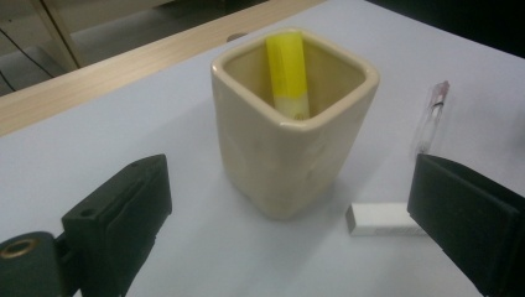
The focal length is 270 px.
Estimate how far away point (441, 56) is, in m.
0.384
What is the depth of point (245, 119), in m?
0.146
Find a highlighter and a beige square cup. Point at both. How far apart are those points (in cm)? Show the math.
Highlighter: pixel (285, 52), depth ≈ 17.1 cm
Beige square cup: pixel (282, 152), depth ≈ 14.0 cm
Offset across the image ≈ 6.4 cm
Depth offset = 17.1 − 14.0 = 3.1 cm
Distance = √(offset across the image² + depth offset²) = √(6.4² + 3.1²) = 7.1 cm
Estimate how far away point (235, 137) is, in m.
0.168
